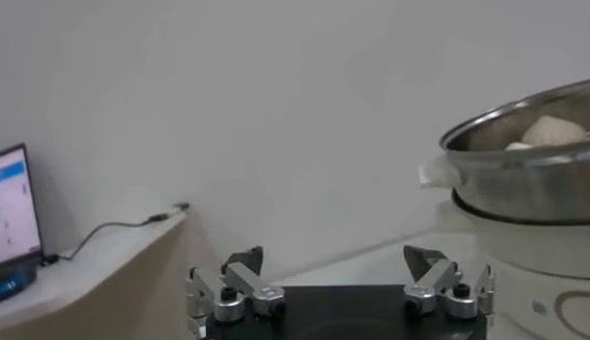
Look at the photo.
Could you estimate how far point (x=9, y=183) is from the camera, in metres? Approximately 0.760 m.
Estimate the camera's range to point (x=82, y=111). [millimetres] I'd say 747 mm.
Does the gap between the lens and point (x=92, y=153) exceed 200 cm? No
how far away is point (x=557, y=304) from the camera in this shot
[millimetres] 311 mm or so.
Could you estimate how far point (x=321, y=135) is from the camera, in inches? Its depth is about 27.0 in.
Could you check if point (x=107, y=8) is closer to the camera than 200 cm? Yes
